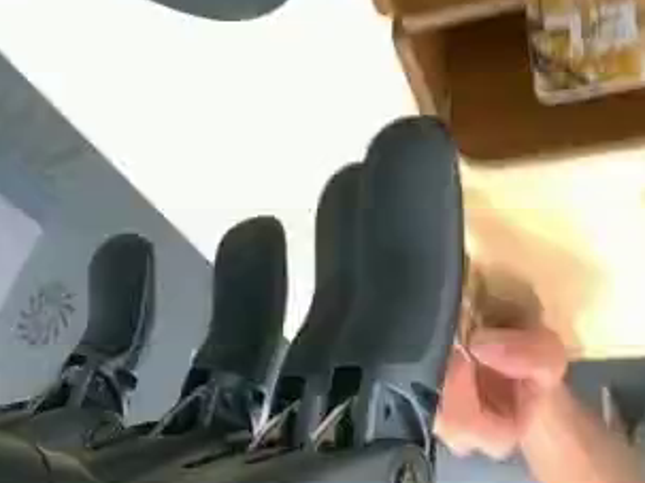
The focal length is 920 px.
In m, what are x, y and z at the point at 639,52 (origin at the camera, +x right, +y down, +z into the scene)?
(0.053, -0.032, 0.155)

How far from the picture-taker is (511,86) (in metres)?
0.19

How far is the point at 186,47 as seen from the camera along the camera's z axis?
0.37 m

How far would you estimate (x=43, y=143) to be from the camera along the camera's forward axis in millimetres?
1796

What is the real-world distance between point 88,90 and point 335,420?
306 millimetres

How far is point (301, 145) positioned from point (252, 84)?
0.152 feet

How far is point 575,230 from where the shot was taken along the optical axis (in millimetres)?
470

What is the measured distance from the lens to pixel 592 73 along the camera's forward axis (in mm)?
158

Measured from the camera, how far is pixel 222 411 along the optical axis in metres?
0.15

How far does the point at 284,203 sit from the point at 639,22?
0.32 m

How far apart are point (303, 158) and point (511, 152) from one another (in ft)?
0.84

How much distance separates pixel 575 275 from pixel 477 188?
103mm

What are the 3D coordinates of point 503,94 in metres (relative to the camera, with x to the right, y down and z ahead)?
(0.037, -0.030, 0.189)

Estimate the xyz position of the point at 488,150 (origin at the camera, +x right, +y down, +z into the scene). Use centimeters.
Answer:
(3.3, -1.8, 18.5)

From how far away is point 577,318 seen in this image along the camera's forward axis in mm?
556

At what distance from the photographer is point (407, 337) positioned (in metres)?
0.13

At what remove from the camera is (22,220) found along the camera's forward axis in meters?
2.06
